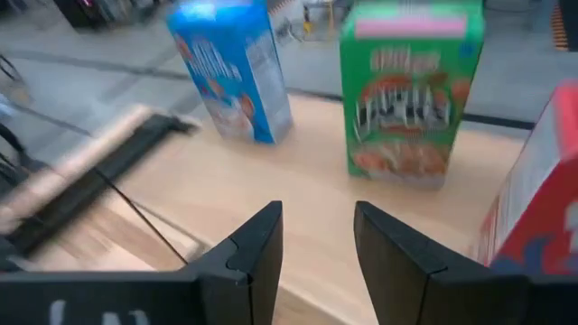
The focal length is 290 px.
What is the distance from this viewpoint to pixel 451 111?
17.2 cm

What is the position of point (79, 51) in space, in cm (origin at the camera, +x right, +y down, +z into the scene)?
(-254.6, -134.8, 342.7)

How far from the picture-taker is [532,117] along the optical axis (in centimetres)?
153.6

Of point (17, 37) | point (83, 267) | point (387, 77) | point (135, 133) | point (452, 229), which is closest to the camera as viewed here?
point (387, 77)

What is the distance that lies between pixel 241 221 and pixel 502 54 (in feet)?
8.030

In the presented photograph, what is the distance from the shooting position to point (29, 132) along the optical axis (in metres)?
2.320

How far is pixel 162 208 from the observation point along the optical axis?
10.02 inches

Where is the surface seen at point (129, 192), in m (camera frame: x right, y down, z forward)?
(-0.155, 0.026, 0.276)

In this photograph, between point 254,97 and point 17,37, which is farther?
point 17,37

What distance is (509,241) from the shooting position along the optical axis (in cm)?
11.3

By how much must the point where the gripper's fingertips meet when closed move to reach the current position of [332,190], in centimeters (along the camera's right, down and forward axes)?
(2.2, 0.2, 12.7)

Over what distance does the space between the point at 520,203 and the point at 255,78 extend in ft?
0.631

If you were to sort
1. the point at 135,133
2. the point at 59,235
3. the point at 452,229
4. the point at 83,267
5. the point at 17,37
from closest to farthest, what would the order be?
the point at 452,229, the point at 83,267, the point at 59,235, the point at 135,133, the point at 17,37

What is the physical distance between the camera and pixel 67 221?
0.456 meters

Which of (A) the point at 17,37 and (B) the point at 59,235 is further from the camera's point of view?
(A) the point at 17,37

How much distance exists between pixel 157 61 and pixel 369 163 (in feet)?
10.364

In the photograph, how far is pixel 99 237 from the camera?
16.88 inches

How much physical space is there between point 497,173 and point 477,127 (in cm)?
158.6

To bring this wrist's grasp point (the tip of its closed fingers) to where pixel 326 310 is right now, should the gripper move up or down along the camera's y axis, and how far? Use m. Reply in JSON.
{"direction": "down", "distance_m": 0.067}

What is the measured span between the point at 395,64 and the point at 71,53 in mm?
4399

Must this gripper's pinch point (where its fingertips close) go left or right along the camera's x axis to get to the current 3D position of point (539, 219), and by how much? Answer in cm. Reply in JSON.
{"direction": "right", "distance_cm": 7.6}

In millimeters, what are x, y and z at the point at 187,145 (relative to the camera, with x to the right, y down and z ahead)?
(-114, -21, 315)

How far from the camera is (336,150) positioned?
0.269 metres

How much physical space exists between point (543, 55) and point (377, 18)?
246.3cm

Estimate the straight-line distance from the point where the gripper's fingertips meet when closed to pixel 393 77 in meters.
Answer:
0.104

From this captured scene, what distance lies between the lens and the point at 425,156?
204 mm

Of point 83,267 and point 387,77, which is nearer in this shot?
point 387,77
